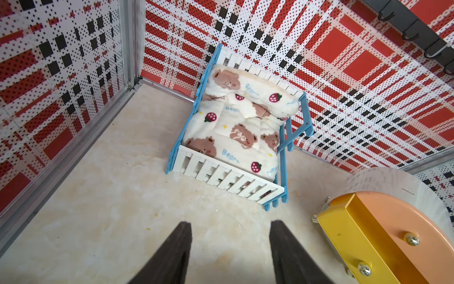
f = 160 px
closest to claw, the silver knob at (364, 269) or the crib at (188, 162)	The crib
